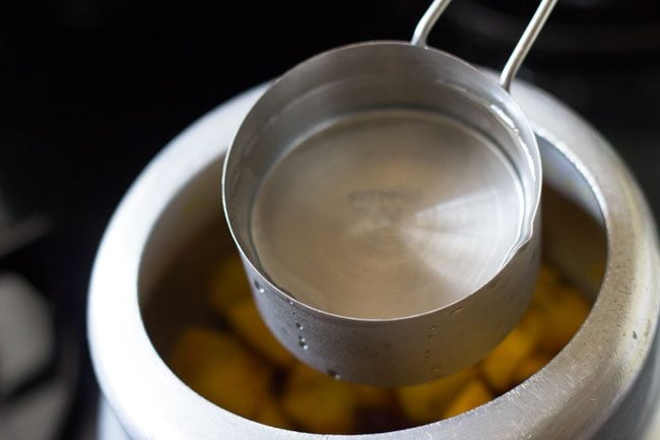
**Depth estimate for the yellow pumpkin piece at (220, 370), please.**
44.7 centimeters

